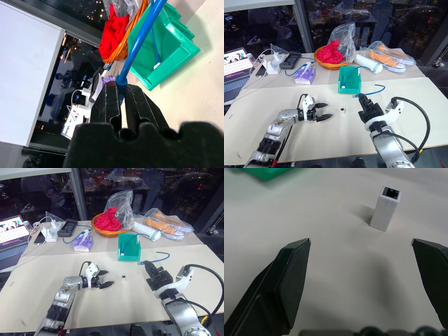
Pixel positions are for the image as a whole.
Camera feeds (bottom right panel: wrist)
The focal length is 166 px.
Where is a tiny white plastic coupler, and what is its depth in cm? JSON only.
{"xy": [386, 208], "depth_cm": 13.9}
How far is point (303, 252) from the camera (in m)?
0.085
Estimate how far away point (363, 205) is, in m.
0.170
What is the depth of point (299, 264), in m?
0.078
